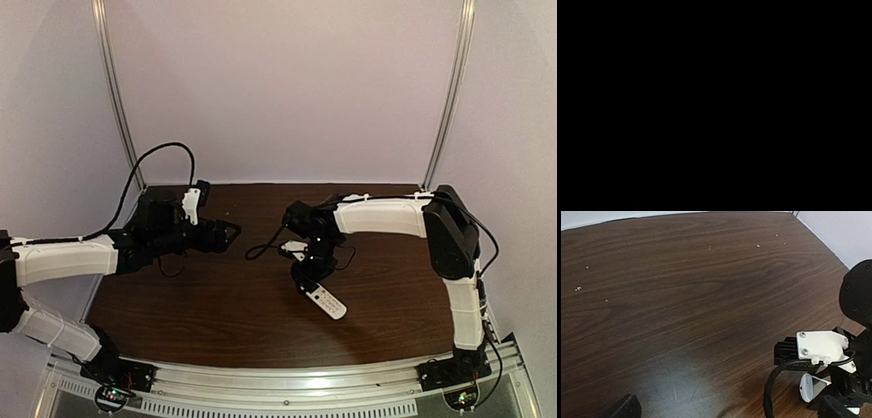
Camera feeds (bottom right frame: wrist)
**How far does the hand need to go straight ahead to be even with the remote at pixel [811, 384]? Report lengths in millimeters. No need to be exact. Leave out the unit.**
148

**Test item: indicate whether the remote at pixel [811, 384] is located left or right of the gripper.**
right

